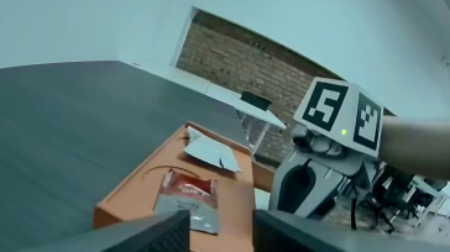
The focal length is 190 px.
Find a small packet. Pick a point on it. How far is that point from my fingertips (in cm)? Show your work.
Where the fingertips would meet: at (232, 211), depth: about 11.0 cm
Small packet: at (182, 192), depth: about 17.8 cm
Forward = object depth - fingertip depth = 17.8 - 11.0 = 6.8 cm
Right of the fingertips: about -4.5 cm
Down from the fingertips: about 1.3 cm
Total distance = sqrt(forward^2 + right^2 + down^2) = sqrt(6.8^2 + (-4.5)^2 + 1.3^2) = 8.3 cm
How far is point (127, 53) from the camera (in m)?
1.099
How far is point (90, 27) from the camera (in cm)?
66.6
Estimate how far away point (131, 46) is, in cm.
109.5
